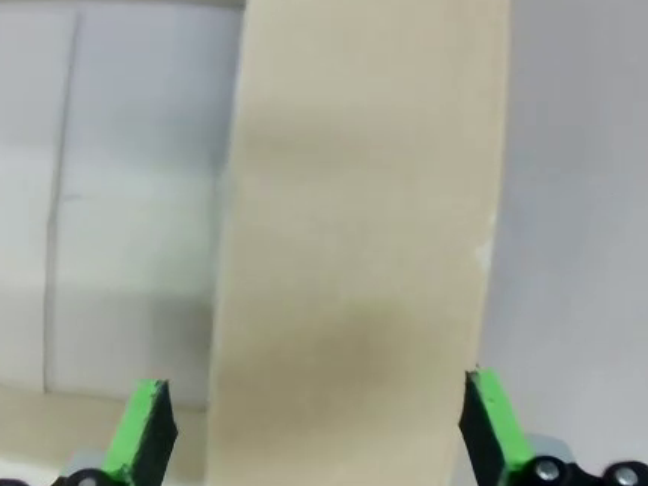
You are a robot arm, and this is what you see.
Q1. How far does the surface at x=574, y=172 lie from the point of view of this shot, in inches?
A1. 13.8 in

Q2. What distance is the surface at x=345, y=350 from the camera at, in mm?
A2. 207 mm

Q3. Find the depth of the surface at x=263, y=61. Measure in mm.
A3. 178 mm

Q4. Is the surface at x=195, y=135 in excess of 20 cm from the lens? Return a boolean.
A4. True

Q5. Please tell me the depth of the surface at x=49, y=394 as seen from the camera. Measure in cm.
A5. 31.0 cm

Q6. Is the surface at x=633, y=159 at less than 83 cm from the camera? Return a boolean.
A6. True

